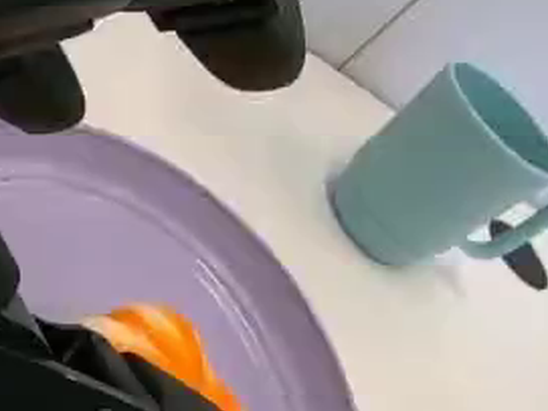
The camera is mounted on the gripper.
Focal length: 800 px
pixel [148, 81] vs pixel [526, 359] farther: pixel [526, 359]
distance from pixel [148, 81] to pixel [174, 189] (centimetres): 10.2
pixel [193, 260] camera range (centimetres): 33.4
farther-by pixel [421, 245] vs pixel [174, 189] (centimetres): 11.1
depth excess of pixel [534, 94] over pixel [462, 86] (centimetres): 15.1
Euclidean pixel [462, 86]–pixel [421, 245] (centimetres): 8.8
